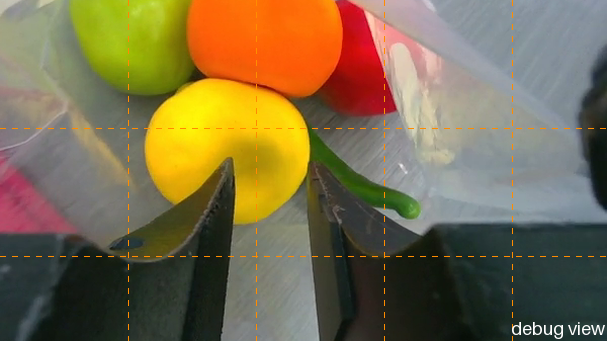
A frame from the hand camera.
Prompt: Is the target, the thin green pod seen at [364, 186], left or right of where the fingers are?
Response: Right.

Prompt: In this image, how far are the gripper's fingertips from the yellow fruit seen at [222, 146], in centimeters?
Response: 3.3 cm.

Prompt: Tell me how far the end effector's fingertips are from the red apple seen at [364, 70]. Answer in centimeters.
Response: 9.6 cm.

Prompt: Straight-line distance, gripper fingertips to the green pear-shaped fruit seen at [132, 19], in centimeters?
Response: 11.2 cm.

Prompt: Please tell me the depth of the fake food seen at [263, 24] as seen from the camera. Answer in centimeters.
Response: 17.9 cm.

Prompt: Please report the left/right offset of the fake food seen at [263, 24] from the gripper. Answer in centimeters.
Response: 0.5 cm left.

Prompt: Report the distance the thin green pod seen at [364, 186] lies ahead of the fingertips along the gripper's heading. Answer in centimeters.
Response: 3.4 cm.

